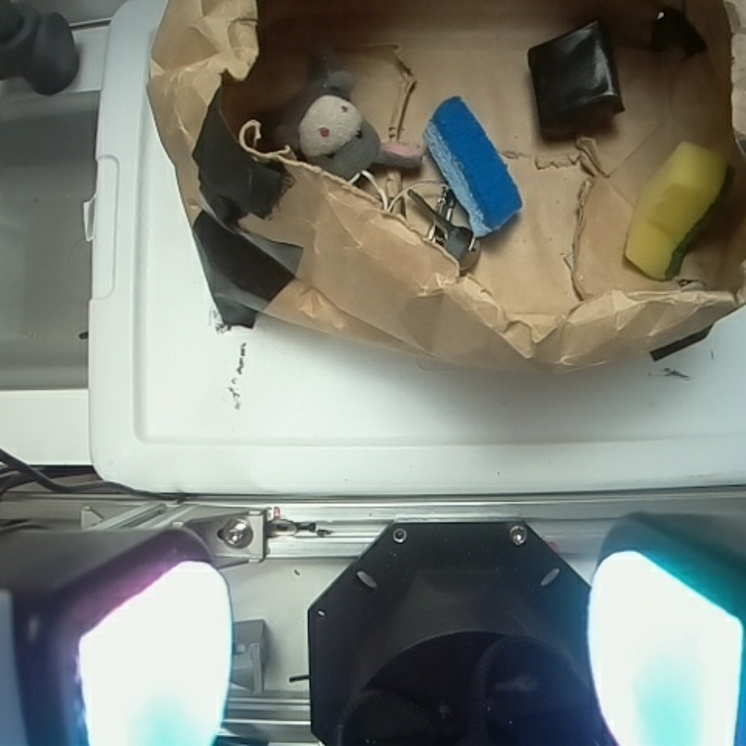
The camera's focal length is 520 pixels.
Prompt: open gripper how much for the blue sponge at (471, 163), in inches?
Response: 1.2 in

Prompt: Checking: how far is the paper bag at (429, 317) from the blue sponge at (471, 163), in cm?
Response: 12.9 cm

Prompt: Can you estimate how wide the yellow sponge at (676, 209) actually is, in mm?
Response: 35 mm

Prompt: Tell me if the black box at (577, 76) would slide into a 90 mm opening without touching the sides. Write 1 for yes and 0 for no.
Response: 1

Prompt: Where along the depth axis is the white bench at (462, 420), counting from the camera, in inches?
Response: 11.0 in

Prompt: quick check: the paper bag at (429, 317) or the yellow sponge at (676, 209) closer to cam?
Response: The paper bag

